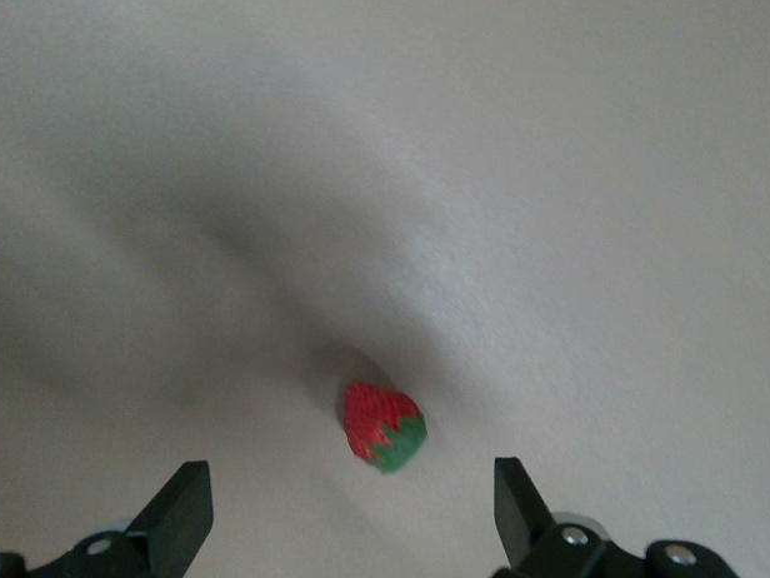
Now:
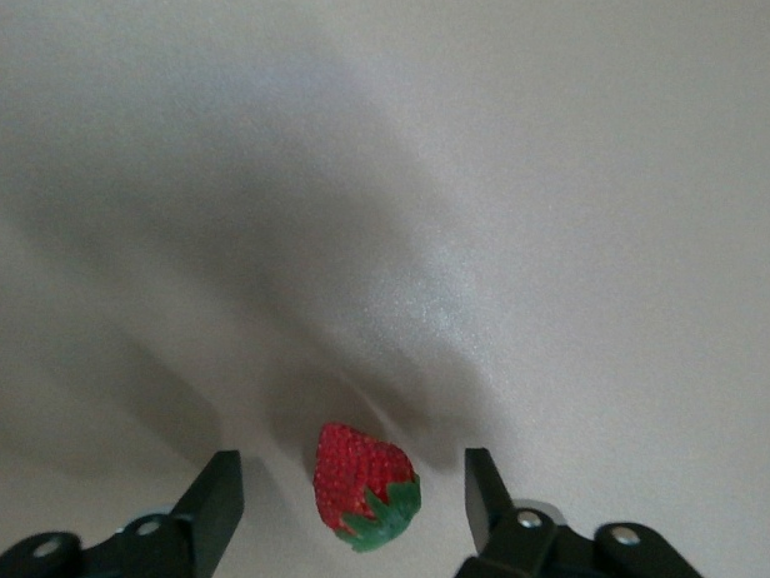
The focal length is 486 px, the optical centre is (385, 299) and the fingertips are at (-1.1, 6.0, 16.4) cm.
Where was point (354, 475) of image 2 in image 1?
[373, 416]
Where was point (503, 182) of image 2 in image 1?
[477, 183]
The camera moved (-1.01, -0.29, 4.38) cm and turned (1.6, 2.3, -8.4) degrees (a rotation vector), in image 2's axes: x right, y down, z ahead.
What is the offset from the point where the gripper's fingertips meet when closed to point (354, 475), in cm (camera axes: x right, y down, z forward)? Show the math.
Same point in image 1: (373, 416)
Lens distortion: small
Corrected for the turn = (373, 416) rotated by (-1.6, -2.3, 8.4) degrees = (335, 426)
Shift in y = 426 - 475 = -49 px
Pixels from centre = 426 - 299 = 127 px
Depth = (focal length * move down - pixels from centre * move ahead) / shift = (486 * (-0.29) - 127 * 4.38) / (-49) = (-140.94 - 556.26) / (-49) = -697.2 / (-49) = 14.2 cm
Right of the camera = (x - centre x) * depth / focal length = (354 - 385) * 14.2 / 486 = -0.9 cm
Down from the camera = (y - centre y) * depth / focal length = (475 - 299) * 14.2 / 486 = 5.1 cm
Offset = (right, down, depth) - fingertips = (-0.9, 5.1, 14.2) - (-1.1, 6.0, 16.4) = (0.2, -0.9, -2.2) cm
Between the fingers? maybe
